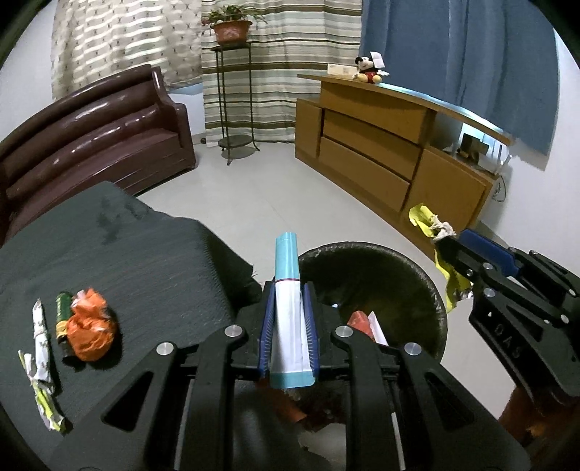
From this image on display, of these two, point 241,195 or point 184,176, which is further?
point 184,176

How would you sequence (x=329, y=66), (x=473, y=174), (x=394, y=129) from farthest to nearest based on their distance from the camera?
(x=329, y=66)
(x=394, y=129)
(x=473, y=174)

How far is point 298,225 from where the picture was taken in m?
1.098

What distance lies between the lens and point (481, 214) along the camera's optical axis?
0.626 metres

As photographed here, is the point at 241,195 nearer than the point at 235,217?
No

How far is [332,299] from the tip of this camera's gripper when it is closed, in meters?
0.255

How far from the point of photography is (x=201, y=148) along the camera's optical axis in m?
1.876

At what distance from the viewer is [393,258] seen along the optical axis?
29.4 cm

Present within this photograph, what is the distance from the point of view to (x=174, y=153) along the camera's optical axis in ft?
4.501

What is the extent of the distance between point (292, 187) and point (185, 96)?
4.651 feet

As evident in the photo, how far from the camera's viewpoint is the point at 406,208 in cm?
94.7

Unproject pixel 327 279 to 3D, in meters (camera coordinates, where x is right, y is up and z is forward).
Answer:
(0.055, -0.071, 0.339)

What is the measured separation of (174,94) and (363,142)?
5.705ft

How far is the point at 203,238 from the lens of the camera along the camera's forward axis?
0.655 feet

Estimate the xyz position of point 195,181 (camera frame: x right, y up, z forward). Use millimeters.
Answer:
(-671, 367, 1435)

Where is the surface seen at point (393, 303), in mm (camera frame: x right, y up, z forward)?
(153, -104, 301)

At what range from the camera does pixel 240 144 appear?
163.2 cm

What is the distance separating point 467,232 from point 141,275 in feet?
0.847

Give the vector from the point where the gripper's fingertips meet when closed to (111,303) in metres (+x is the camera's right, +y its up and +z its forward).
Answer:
(-0.152, -0.024, 0.005)

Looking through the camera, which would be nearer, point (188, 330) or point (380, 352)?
point (380, 352)

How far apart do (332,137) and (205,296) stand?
1.265 m

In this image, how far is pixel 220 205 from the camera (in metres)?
1.222

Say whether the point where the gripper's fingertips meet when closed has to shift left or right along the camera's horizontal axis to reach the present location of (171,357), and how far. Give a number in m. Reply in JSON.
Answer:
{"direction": "left", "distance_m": 0.040}

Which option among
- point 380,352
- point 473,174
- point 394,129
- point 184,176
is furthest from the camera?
point 184,176

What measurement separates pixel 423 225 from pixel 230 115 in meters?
1.956

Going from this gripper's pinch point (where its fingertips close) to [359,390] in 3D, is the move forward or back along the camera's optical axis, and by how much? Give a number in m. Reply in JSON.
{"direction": "back", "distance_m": 0.081}

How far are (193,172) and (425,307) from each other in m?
1.665
